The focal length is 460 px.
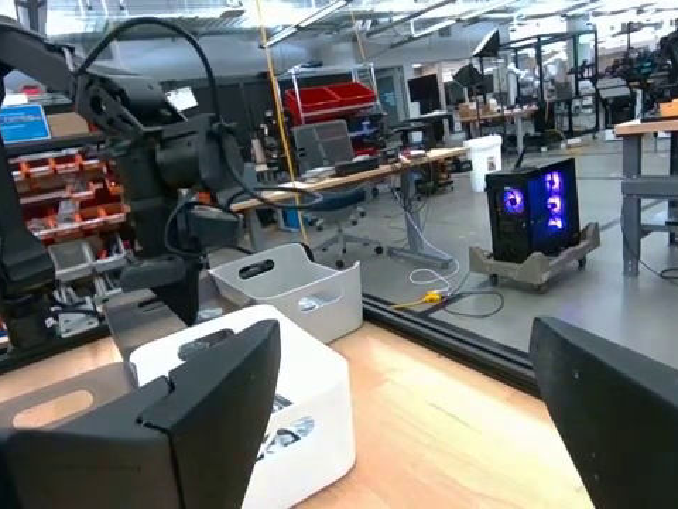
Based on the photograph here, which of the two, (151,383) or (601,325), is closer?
(151,383)

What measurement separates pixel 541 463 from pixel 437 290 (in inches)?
86.32

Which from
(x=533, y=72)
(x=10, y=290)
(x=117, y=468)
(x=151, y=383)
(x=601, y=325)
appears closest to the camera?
(x=117, y=468)

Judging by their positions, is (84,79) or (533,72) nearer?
(84,79)

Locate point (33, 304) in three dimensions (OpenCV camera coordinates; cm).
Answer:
(-42.6, 7.0, 65.0)

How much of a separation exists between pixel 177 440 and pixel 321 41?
185.63 inches

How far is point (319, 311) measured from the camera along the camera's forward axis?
1.702 feet

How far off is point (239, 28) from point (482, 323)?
350.1 centimetres

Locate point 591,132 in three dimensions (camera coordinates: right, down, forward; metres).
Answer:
(2.321, -1.124, 4.091)

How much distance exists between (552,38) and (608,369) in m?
4.952

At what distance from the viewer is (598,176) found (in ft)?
12.655

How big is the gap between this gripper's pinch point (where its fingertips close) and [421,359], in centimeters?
37.3

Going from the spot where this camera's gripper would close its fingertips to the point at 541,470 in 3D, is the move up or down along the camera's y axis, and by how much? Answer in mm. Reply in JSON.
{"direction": "down", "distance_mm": 126}

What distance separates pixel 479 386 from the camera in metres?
0.401

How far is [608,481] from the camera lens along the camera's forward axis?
0.250ft

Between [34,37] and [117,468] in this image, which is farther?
[34,37]

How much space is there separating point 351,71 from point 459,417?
4.282m

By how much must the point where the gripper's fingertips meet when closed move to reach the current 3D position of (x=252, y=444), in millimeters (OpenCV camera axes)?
(-32, 17, -21)

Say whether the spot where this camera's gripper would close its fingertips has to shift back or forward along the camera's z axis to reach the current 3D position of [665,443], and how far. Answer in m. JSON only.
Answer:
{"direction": "back", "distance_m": 0.046}

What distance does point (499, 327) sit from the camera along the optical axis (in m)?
1.982

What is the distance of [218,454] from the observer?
0.240 feet

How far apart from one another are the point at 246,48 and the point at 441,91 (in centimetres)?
182.0

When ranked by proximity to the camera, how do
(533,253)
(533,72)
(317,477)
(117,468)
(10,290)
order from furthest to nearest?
(533,72), (533,253), (10,290), (317,477), (117,468)

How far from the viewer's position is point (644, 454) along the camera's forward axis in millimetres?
67

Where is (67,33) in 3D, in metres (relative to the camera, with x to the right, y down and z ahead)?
(-2.057, -1.676, 3.529)

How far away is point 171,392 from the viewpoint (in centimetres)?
6.9

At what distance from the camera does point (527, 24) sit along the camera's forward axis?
4.310 meters
